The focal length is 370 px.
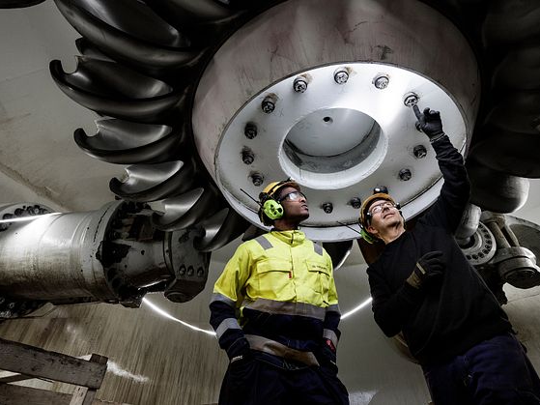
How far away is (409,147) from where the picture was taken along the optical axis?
148 cm

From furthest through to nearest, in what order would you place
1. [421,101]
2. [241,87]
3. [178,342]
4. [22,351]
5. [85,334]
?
[178,342]
[85,334]
[22,351]
[421,101]
[241,87]

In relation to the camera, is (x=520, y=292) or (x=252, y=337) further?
(x=520, y=292)

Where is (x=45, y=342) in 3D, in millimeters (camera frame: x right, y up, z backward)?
(-1333, -835, -2240)

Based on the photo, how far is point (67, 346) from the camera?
229 centimetres

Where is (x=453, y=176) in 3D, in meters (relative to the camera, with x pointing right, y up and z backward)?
(0.64, 0.09, -1.27)

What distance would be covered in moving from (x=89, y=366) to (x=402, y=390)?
211 centimetres

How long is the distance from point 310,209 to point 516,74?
0.93m

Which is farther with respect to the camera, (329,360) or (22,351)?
(22,351)

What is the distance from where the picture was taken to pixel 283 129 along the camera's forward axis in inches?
54.0

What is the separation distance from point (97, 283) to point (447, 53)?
5.35 feet

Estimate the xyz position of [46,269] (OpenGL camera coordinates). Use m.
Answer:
(-1.03, -0.31, -1.73)

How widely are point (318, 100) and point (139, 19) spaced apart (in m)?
0.63

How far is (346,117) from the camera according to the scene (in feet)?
5.30

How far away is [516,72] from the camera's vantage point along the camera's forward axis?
122 cm

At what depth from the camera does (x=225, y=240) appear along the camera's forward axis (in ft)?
6.15

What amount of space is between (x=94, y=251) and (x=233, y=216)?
2.11 ft

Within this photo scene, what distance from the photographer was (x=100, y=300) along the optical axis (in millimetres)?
1770

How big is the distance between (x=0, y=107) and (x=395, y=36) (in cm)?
210

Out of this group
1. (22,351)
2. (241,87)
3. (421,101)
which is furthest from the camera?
(22,351)

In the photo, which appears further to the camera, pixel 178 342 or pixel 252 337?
pixel 178 342

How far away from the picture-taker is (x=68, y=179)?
8.20 feet

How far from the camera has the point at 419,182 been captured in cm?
158
